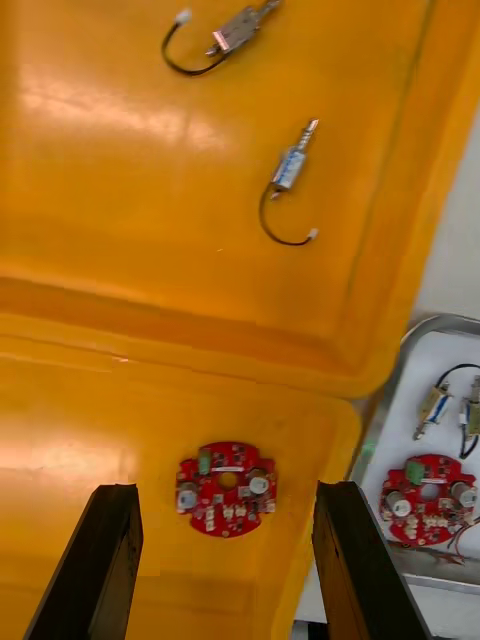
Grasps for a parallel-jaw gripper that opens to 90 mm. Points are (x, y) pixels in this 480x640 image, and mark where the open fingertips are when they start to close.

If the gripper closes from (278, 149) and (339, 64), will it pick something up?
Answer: No

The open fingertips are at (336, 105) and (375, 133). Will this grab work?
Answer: No

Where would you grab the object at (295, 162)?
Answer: [[271, 146], [312, 171]]

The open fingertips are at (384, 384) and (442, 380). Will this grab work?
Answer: No

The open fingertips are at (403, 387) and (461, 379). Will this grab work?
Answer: No

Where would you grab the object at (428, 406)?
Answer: [[409, 406], [446, 413]]

